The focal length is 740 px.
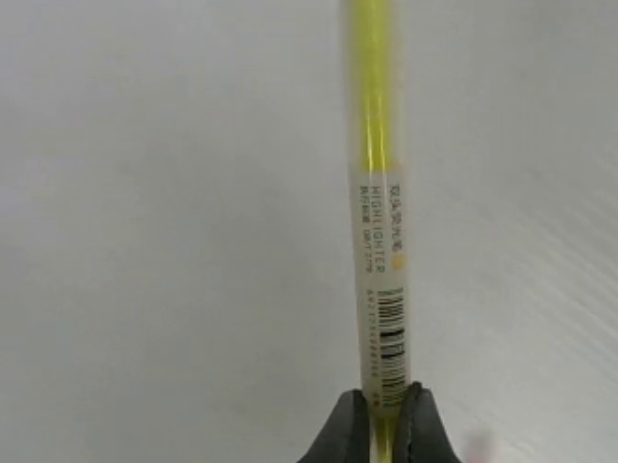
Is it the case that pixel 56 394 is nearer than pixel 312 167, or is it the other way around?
pixel 312 167

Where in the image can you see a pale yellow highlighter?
[372,213]

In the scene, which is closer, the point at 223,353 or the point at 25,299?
the point at 223,353

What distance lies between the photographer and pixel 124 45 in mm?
273

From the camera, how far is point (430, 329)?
24.5 cm

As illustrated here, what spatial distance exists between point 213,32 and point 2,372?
15.9cm

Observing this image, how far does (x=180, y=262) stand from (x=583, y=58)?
0.154m

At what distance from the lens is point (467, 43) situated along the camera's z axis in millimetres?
232

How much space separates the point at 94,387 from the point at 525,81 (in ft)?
0.642

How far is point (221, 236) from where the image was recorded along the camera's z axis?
10.57 inches

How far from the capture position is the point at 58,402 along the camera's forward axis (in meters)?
0.301

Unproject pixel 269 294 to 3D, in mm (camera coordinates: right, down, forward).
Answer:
(-13, 22, 264)

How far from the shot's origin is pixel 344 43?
245 millimetres

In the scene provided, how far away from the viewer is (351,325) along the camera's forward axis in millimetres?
255

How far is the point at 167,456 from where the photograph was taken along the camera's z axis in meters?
0.287

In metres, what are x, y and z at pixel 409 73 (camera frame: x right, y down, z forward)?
(0.033, -0.050, 0.239)

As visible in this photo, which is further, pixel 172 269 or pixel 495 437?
pixel 172 269

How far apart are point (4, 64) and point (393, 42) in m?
0.145
